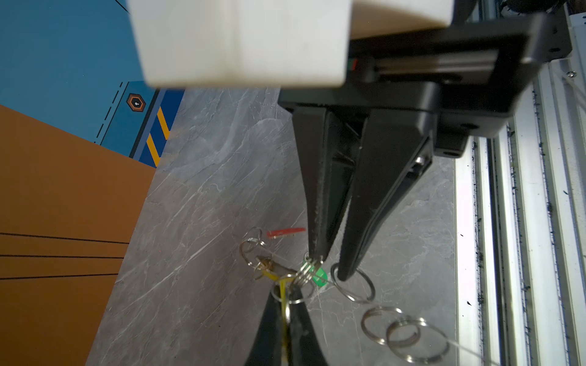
Prompt: i need the depth for the point at (437, 29)
Report lengths in inches. Round it. Tell me briefly.
Response: Close to 3 in.

Prompt: ok so the point at (232, 113) and the point at (365, 292), which one is further away from the camera in this shot
Answer in a sentence.
Response: I'd go with the point at (232, 113).

Prompt: The point at (187, 245) is less than 9 in from camera, true?
Response: no

Prompt: Compute the depth of the point at (47, 87) in camera coordinates. Report lengths in inches. Round it. Answer in a sentence.
Response: I'd estimate 16 in.

Prompt: Estimate how far the point at (365, 292) lies from the point at (437, 29) in the physical scene. Report lengths in inches. Round it. Tell me briefly.
Response: Best guess: 12 in.

Prompt: what's the real distance the point at (187, 245) to the point at (400, 154)
Report lengths in inches. Round it. Tell me briefly.
Response: Estimated: 20 in.

Prompt: For this image, determine the depth of the point at (369, 346). Report lengths in inches. Round it. Tell me briefly.
Response: Estimated at 11 in.

